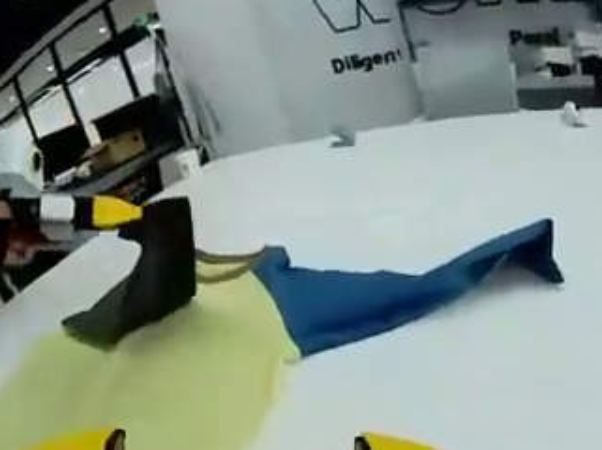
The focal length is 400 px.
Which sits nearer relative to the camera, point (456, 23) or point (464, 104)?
point (464, 104)

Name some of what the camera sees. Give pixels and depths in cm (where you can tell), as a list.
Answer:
- garment [392, 289]: 36.5 cm
- pale yellow template [147, 443]: 26.8 cm
- shirt [139, 293]
- blue sleeve [432, 282]: 34.5 cm

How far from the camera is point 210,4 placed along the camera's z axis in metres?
2.470

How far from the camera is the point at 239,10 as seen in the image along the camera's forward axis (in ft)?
8.078

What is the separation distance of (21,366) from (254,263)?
35.4 cm

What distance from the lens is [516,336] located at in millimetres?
287

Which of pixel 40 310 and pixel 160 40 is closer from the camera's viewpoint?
pixel 40 310

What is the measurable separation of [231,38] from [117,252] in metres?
2.279

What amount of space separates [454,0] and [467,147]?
6.839 feet

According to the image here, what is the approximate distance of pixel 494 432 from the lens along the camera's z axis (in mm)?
214

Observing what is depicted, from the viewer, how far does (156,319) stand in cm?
43.4

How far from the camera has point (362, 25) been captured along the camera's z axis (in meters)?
2.498

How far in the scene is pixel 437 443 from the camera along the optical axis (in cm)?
22.2

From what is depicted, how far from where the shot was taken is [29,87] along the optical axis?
401.9 centimetres

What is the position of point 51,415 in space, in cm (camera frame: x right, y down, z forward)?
(-24.9, 19.6, 31.2)

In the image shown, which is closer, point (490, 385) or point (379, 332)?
point (490, 385)

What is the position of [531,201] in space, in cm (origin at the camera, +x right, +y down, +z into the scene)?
(32.7, -3.8, 49.0)

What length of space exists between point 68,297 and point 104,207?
0.374 metres
